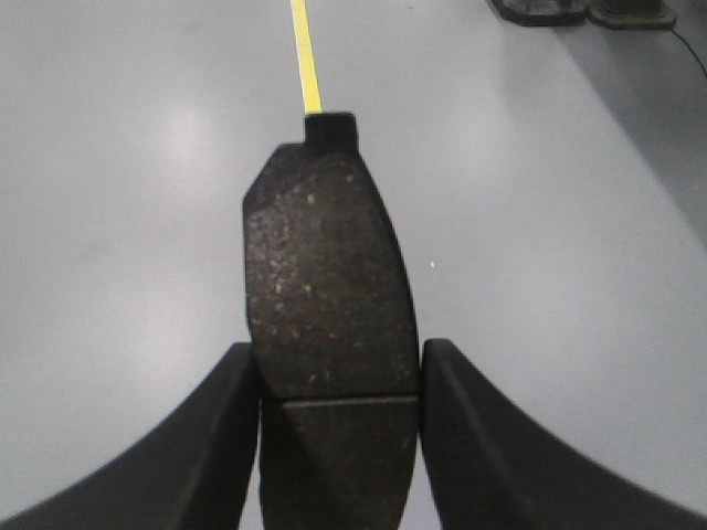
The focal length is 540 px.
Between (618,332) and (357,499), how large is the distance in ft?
4.32

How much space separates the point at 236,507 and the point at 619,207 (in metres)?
1.59

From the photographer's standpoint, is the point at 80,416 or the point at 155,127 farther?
the point at 155,127

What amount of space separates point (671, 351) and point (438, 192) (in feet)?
2.19

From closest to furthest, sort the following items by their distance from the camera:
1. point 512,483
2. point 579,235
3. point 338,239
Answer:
point 512,483, point 338,239, point 579,235

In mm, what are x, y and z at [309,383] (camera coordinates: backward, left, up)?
(-116, 7, -30)

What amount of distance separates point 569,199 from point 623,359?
0.47 meters

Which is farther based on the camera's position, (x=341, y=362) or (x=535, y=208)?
(x=535, y=208)

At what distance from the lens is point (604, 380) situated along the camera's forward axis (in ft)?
3.90

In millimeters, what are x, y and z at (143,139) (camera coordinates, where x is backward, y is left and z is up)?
(-1589, 573, 293)

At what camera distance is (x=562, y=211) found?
1475 millimetres

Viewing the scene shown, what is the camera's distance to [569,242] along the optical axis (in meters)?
1.41

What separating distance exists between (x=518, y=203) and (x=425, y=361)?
1454 mm

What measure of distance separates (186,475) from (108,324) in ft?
4.16

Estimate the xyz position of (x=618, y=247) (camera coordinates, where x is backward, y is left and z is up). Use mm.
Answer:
(-1398, -706, -18)

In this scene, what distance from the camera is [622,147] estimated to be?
1.63 meters

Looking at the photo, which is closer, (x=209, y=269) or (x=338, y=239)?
(x=338, y=239)

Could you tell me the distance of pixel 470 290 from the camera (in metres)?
1.34

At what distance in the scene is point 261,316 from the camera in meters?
0.12

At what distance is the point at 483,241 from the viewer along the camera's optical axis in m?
1.41

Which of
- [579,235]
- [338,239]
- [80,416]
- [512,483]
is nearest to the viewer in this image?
[512,483]

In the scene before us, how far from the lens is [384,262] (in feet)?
0.38

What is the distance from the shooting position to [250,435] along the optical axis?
11.0cm
